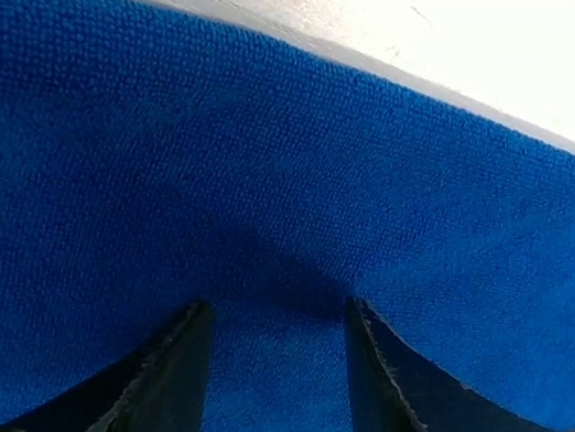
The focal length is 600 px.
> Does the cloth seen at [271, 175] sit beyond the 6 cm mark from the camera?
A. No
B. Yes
B
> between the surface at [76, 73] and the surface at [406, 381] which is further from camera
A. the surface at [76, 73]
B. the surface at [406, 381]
A
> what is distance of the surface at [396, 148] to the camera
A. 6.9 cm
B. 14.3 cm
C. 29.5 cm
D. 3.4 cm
B
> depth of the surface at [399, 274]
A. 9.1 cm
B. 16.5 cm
B
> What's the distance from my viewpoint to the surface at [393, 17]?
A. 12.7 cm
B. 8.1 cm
A
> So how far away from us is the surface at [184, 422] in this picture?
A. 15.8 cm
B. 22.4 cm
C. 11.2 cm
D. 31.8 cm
C
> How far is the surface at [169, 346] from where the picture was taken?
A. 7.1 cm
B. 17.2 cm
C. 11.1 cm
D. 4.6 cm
C
